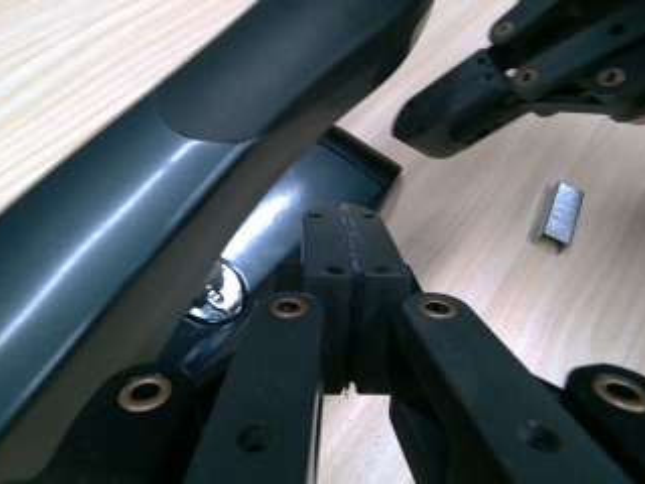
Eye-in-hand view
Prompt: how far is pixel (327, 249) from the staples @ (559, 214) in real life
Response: Estimated: 148 mm.

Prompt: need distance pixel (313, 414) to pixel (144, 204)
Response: Looks like 55 mm.

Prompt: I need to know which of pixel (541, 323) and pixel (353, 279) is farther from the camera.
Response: Pixel (541, 323) lies farther out.

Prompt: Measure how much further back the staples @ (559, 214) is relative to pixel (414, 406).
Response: Around 122 mm deeper.

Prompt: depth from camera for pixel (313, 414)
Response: About 53 mm from the camera.

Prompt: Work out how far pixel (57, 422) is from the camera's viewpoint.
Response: About 73 mm.

